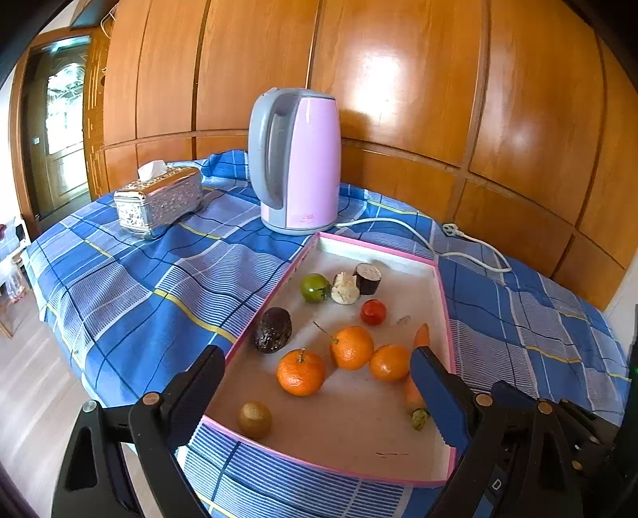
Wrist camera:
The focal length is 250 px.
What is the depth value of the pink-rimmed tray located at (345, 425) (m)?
About 0.166 meters.

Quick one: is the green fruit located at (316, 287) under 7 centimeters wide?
Yes

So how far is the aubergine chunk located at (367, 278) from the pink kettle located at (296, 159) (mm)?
Somewhere around 201 millimeters.

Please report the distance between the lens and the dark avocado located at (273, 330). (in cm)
The depth is 19.7 centimeters.

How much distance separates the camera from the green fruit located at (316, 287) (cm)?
I'd say 26.1 centimeters.

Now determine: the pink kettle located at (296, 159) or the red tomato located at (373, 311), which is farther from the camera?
The pink kettle, by depth.

